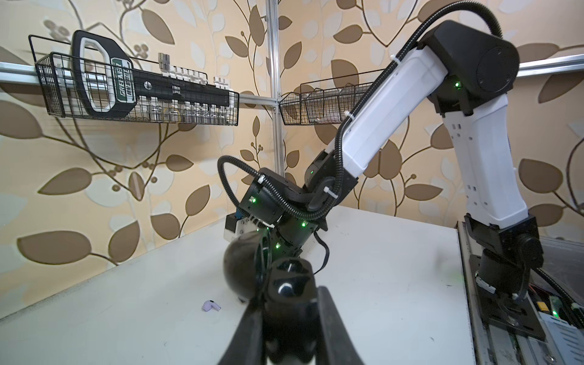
Tell me which of the spot at pixel <282, 26> and the spot at pixel <108, 179> sits nearer to the lens.
(1) the spot at pixel <108, 179> (2) the spot at pixel <282, 26>
(1)

How much distance lies between the spot at pixel <282, 26> and the spot at pixel <338, 231>, point to point?
(1) 411 millimeters (2) 201 millimeters (3) 839 millimeters (4) 1714 millimeters
(3)

Which one is more distant from the lens: the spot at pixel <455, 306> or the spot at pixel <436, 220>?
(1) the spot at pixel <436, 220> (2) the spot at pixel <455, 306>
(1)

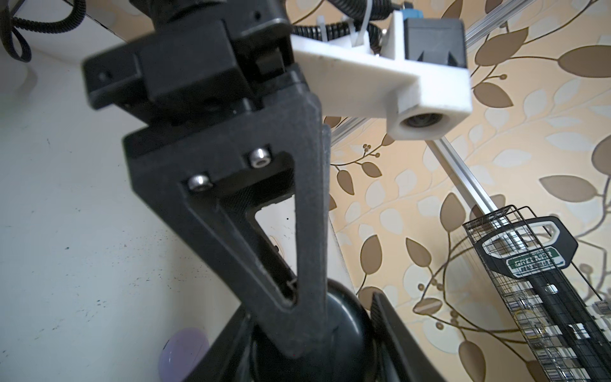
Tell me which of the spot at pixel <489, 208> and the spot at pixel <323, 179> sits nearer to the lens.
(1) the spot at pixel <323, 179> (2) the spot at pixel <489, 208>
(1)

How much distance lies between the spot at pixel <95, 61> and the spot at pixel <492, 301>, point to point?
(1) 148 millimeters (2) 717 millimeters (3) 326 millimeters (4) 68 millimeters
(2)

Which one is more distant from the lens: the spot at pixel <95, 61> or the spot at pixel <441, 362>?
(1) the spot at pixel <441, 362> (2) the spot at pixel <95, 61>
(1)

